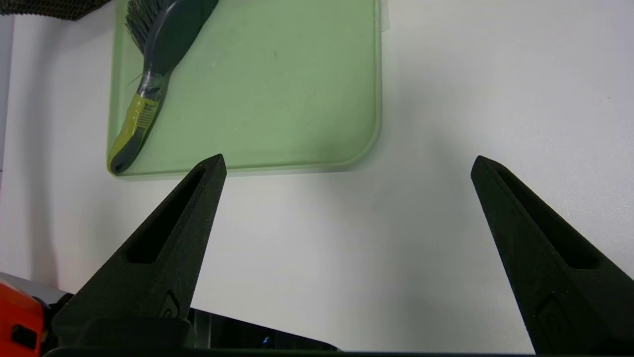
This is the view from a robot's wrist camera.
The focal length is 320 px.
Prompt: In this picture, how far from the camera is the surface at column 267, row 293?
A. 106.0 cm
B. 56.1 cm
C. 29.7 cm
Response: C. 29.7 cm

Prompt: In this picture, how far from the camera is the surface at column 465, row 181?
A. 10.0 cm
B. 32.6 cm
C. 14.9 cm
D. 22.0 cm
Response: D. 22.0 cm

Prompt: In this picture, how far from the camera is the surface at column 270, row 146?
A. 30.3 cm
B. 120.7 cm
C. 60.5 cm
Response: A. 30.3 cm

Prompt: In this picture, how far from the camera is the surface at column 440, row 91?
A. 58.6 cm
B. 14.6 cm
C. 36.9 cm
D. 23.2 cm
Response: D. 23.2 cm

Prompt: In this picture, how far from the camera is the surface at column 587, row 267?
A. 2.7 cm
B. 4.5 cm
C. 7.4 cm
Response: C. 7.4 cm

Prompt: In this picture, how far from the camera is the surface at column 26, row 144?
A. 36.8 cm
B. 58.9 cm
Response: B. 58.9 cm

